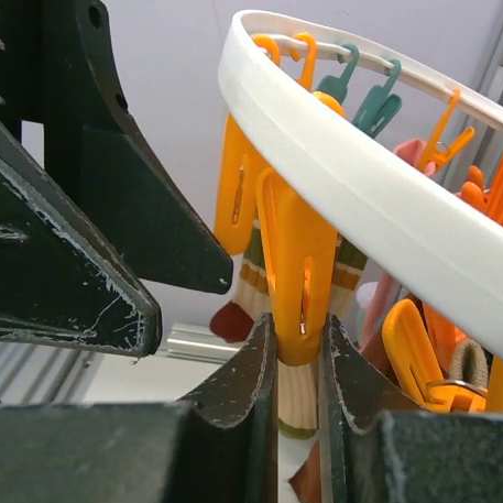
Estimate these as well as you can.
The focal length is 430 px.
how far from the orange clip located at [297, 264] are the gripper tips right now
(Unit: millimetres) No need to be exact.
The straight-line distance between the gripper tips and the orange clip located at [297, 264] is 42mm.
